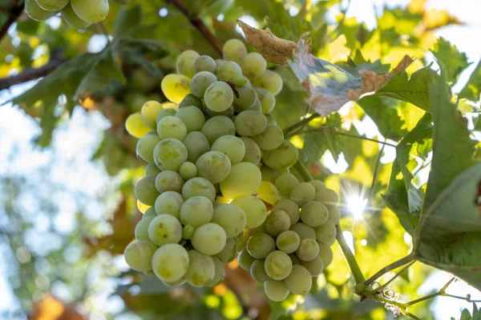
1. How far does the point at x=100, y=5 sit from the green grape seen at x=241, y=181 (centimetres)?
12.1 cm.
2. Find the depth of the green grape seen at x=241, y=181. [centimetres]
38.0 cm.
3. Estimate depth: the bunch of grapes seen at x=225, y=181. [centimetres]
38.4 cm.
